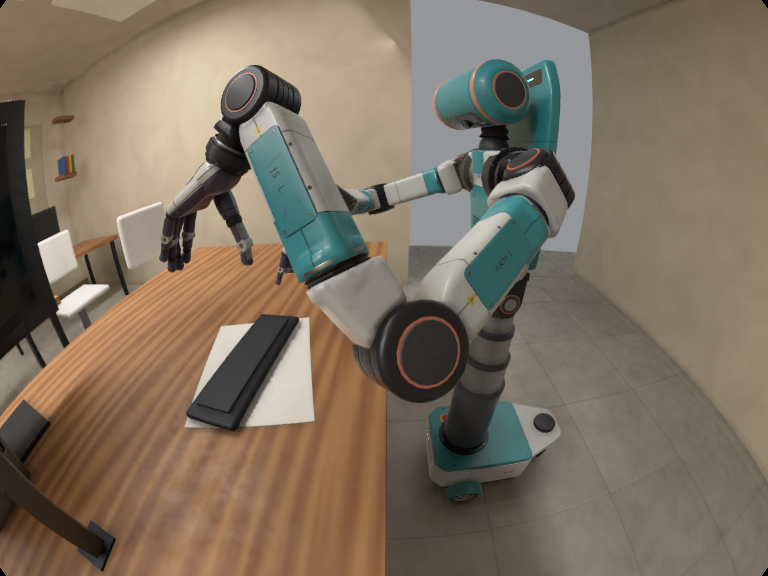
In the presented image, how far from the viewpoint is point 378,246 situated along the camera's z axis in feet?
4.424

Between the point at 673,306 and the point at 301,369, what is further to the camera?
the point at 673,306

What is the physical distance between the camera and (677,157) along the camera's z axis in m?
1.247

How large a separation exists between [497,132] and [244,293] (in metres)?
0.890

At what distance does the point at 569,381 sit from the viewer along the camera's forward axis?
1.447m

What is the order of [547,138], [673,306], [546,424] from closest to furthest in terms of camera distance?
[547,138], [546,424], [673,306]

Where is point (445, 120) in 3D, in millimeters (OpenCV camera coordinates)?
(143, -390, 578)

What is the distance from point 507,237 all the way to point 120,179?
3.851 meters

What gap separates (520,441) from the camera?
911 millimetres

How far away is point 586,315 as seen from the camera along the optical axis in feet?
6.975

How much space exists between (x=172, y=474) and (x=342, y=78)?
2555 millimetres

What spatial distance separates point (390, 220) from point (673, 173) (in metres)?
2.577

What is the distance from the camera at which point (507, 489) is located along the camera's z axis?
35.76 inches

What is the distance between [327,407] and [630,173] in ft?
10.261

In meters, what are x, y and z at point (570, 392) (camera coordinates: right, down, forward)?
(1.102, 0.617, 1.365)

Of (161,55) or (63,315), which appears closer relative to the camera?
(63,315)

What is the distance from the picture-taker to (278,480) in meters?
0.344

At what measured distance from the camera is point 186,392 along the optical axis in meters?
0.483

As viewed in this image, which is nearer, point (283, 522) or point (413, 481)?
point (283, 522)

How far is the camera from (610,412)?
1168mm

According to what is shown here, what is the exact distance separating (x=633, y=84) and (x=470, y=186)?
285.9cm

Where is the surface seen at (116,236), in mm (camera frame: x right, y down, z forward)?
(-3029, -583, 2199)

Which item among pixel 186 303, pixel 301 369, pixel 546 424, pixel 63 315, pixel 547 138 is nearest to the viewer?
pixel 547 138
